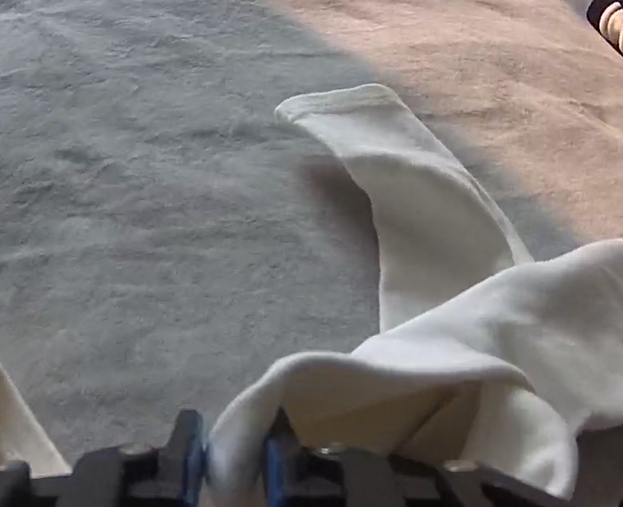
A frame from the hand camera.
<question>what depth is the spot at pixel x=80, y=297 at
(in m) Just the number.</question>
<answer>0.205</answer>
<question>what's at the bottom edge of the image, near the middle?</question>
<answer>Those are the dark jaws of the gripper.</answer>
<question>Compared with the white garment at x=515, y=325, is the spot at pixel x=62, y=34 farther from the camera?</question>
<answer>yes</answer>
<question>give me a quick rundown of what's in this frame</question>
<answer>A dark gripper is holding part of a white cloth item over a soft, fuzzy surface that's partly in shadow.</answer>
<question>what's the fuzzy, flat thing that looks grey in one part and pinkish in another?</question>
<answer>a soft fabric surface, like a blanket</answer>
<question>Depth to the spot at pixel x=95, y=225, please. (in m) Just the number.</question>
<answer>0.227</answer>
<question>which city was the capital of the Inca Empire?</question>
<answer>Cusco was the capital of the Inca Empire.</answer>
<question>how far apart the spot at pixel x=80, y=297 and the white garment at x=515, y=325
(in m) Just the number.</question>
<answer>0.156</answer>
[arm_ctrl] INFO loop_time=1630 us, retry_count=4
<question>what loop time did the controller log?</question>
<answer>The logged loop time was 1630 us.</answer>
